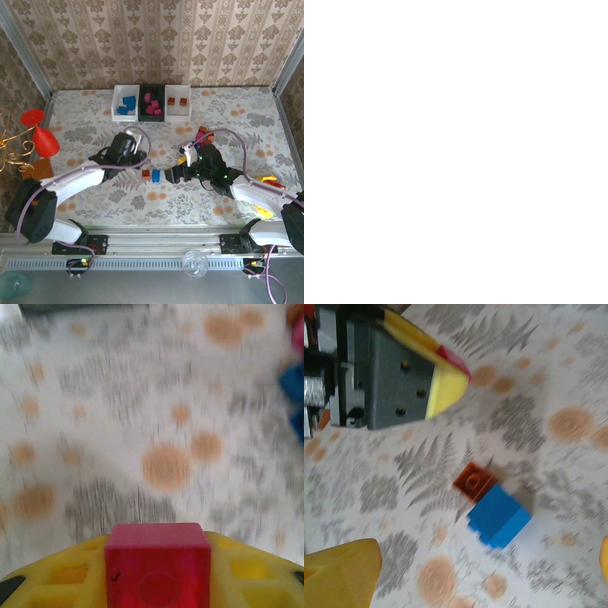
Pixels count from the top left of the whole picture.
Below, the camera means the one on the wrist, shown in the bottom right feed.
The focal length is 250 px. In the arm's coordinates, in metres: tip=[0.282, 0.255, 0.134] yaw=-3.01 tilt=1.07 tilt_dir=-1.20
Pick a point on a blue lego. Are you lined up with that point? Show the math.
Blue lego: at (498, 516)
Going straight down, the gripper lands at: (552, 582)
Offset right in the picture ≈ -0.028 m
Offset up in the picture ≈ 0.045 m
Picture right, in the arm's axes = (cos(yaw), sin(yaw)) = (cos(-3.01), sin(-3.01)) = (-0.991, -0.131)
Picture up, in the arm's axes = (-sin(yaw), cos(yaw)) = (0.131, -0.991)
Move = offset right × picture right + offset up × picture up = -0.028 × (-0.991, -0.131) + 0.045 × (0.131, -0.991) = (0.034, -0.041) m
Target = tip + move = (0.282, 0.255) + (0.034, -0.041) = (0.316, 0.214) m
Distance to move = √(0.034² + (-0.041)²) = 0.053 m
Lined up (within 0.02 m)? 0.053 ≥ 0.02, so no
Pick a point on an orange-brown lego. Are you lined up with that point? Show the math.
Orange-brown lego: at (474, 482)
Going straight down, the gripper lands at: (552, 582)
Offset right in the picture ≈ -0.056 m
Offset up in the picture ≈ 0.087 m
Picture right, in the arm's axes = (cos(yaw), sin(yaw)) = (cos(-3.01), sin(-3.01)) = (-0.991, -0.131)
Picture up, in the arm's axes = (-sin(yaw), cos(yaw)) = (0.131, -0.991)
Move = offset right × picture right + offset up × picture up = -0.056 × (-0.991, -0.131) + 0.087 × (0.131, -0.991) = (0.067, -0.079) m
Target = tip + move = (0.282, 0.255) + (0.067, -0.079) = (0.349, 0.176) m
Distance to move = √(0.067² + (-0.079)²) = 0.104 m
Lined up (within 0.02 m)? 0.104 ≥ 0.02, so no
